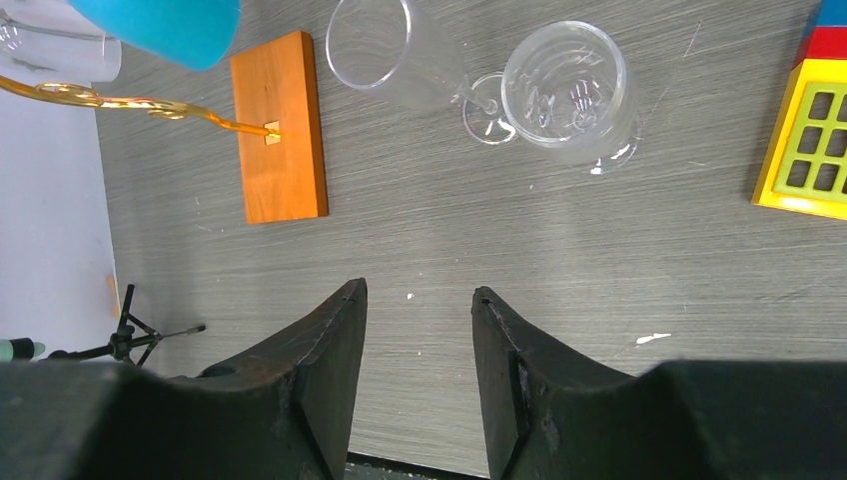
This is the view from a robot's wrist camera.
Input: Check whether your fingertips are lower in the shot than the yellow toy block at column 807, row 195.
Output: yes
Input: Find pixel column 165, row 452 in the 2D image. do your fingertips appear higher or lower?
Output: higher
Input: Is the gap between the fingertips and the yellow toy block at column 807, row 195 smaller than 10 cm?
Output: no
